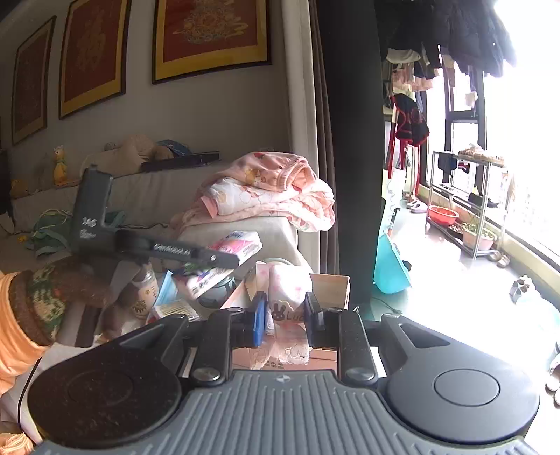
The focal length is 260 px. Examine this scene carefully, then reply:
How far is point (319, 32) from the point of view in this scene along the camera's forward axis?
72.9cm

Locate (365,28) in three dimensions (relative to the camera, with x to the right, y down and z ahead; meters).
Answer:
(0.337, -0.847, 0.776)

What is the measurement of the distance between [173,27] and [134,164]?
0.84 metres

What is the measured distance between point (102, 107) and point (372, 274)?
1898 mm

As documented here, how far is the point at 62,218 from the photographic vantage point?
105.6cm

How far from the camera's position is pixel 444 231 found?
2112 millimetres

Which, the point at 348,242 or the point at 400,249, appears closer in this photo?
the point at 348,242

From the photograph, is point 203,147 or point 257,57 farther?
point 203,147

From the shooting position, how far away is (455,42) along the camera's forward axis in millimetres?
1020

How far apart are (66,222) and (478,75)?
10.950 feet

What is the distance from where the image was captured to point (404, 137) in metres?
1.31

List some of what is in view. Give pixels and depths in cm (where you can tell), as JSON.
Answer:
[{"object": "open cardboard box", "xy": [333, 284], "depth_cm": 47.8}, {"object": "tissue pack", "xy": [242, 245]}, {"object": "pink-and-white frilly fabric pouch", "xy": [289, 284]}]

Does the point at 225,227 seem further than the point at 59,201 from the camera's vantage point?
No

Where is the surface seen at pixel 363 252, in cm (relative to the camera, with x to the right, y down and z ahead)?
(37.0, 7.6, 116.5)

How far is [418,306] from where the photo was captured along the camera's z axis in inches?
49.59

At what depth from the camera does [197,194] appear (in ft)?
2.30

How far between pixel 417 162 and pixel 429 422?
365.0 cm

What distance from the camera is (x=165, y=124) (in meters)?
1.27
